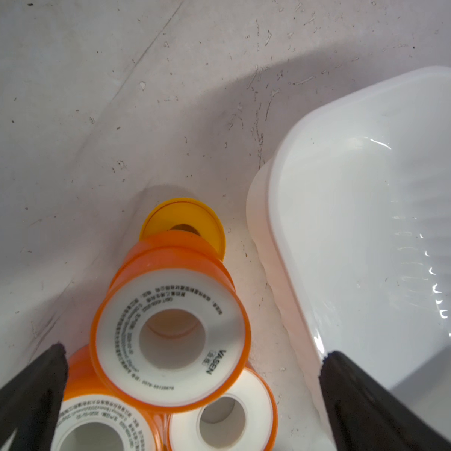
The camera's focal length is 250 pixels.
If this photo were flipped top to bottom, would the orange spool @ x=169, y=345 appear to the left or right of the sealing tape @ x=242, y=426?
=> left
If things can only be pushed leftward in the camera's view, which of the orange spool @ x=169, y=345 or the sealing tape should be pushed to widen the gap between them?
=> the orange spool
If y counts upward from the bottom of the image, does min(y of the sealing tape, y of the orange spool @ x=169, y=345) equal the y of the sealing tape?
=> yes
